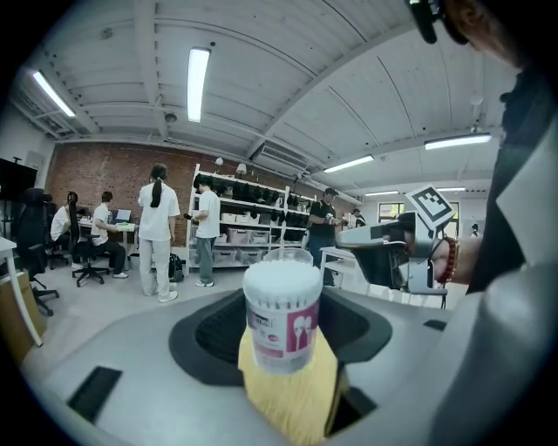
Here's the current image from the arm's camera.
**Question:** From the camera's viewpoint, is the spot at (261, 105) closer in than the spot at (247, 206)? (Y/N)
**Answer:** Y.

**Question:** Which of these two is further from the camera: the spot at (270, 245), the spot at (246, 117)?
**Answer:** The spot at (270, 245).

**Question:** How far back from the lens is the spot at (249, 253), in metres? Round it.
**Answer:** 2.6 m.

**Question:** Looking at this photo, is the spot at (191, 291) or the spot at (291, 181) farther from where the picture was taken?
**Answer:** The spot at (291, 181).

